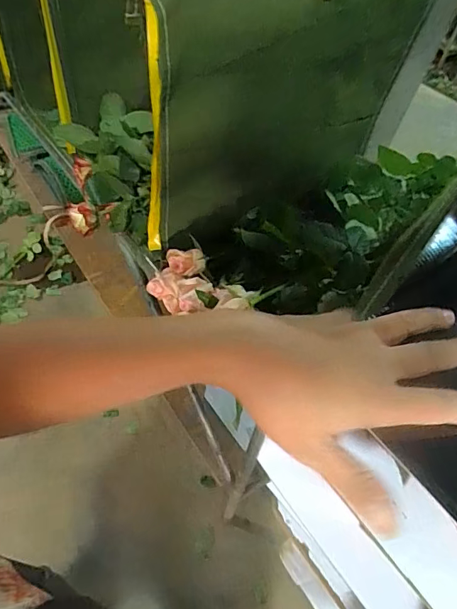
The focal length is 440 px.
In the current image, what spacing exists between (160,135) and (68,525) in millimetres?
1086

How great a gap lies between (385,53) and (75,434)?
1182 millimetres

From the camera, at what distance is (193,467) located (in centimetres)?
125.7

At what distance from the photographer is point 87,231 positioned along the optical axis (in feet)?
2.20

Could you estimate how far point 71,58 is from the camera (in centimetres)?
80.6

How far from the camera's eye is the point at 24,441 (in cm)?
125.2

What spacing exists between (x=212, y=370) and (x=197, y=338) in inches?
0.66

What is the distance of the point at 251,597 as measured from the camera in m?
1.09

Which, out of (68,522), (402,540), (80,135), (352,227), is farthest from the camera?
(68,522)

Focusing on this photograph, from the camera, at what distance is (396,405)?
22.3cm

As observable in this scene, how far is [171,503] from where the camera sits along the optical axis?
1.22 m

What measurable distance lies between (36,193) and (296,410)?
1711 mm

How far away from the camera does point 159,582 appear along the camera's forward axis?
111.2 cm

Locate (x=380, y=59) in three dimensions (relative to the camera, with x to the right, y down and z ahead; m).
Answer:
(0.204, -0.330, 0.577)

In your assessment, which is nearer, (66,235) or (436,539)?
(436,539)

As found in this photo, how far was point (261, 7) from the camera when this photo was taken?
1.367 ft

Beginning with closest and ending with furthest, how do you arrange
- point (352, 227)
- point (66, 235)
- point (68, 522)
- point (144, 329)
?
1. point (144, 329)
2. point (352, 227)
3. point (68, 522)
4. point (66, 235)

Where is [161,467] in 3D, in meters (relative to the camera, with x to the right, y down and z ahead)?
(-0.189, 0.457, 1.255)

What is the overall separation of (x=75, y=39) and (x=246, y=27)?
0.47 metres

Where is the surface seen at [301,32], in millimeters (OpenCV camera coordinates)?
(77, -288, 454)

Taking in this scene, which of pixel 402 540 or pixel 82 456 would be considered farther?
pixel 82 456

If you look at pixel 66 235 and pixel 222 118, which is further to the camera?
pixel 66 235

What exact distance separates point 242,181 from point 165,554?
39.42 inches
